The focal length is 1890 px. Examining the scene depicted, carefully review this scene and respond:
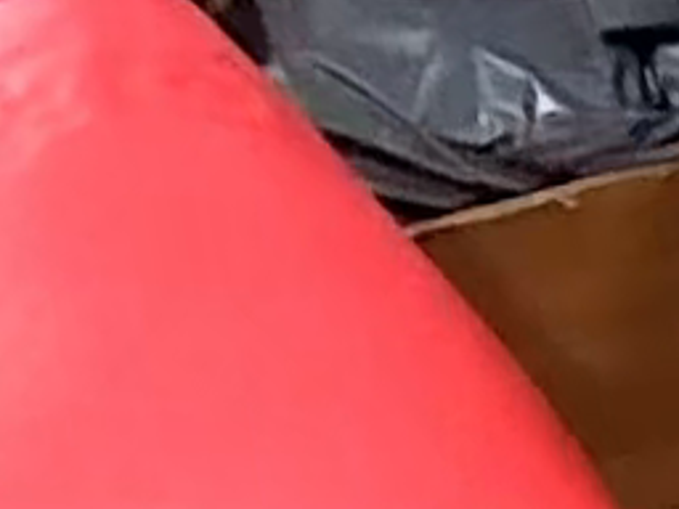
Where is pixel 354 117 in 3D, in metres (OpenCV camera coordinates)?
(0.009, -0.080, 1.108)

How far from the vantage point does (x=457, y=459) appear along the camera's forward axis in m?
0.70

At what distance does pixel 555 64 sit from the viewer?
1.11 meters

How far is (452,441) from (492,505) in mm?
29

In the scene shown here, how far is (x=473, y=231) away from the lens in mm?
1109

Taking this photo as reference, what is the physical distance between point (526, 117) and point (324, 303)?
1.274 ft

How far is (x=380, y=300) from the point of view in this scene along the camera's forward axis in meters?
0.75

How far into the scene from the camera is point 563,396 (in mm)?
1192

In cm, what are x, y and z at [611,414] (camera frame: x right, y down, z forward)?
(17.5, 10.4, 120.8)

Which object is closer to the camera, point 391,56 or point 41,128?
point 41,128

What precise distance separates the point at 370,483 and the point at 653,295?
505 millimetres

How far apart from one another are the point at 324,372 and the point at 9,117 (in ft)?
0.66

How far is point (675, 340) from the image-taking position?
1.18 metres

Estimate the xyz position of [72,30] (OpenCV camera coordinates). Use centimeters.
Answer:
(-12.1, -10.2, 87.6)

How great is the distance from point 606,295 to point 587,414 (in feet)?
0.32

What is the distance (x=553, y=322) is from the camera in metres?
1.16

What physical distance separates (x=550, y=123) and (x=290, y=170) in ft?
1.04

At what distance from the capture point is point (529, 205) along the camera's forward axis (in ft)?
3.60

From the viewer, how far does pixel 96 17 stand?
2.909 ft
